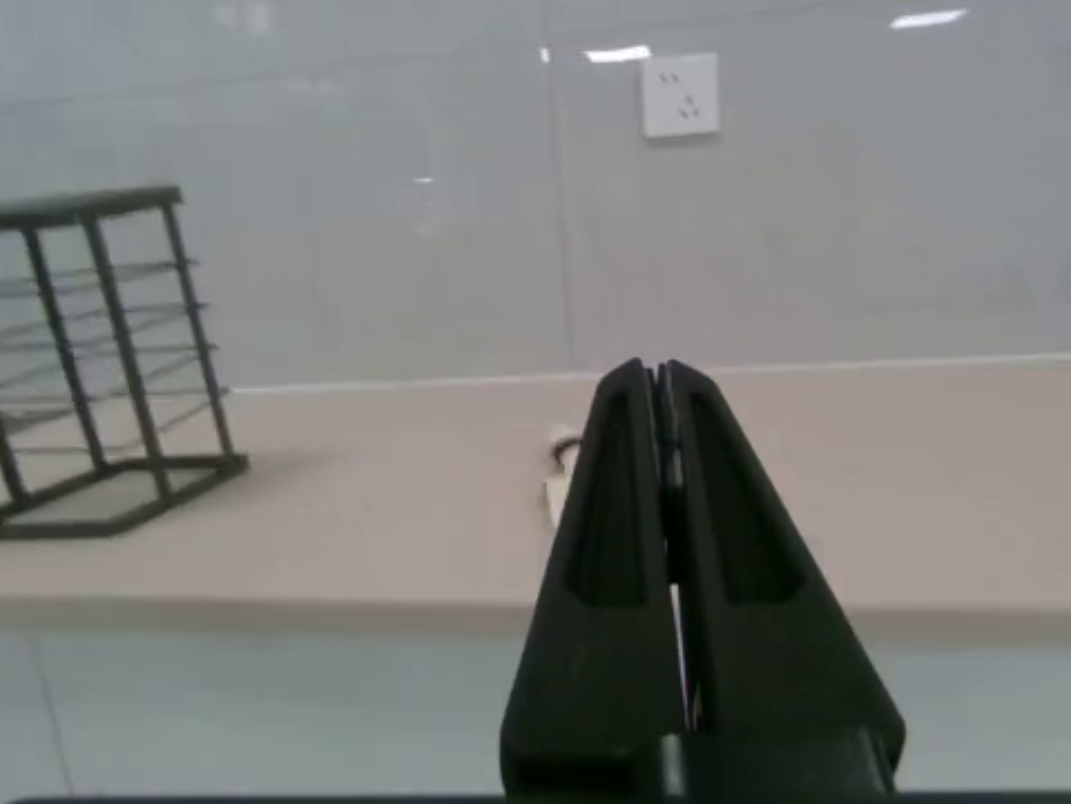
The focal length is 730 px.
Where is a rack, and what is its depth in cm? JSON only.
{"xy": [170, 479], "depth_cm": 52.4}
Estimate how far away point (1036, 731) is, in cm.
33.0
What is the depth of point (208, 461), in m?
0.554
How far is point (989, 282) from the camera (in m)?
0.845
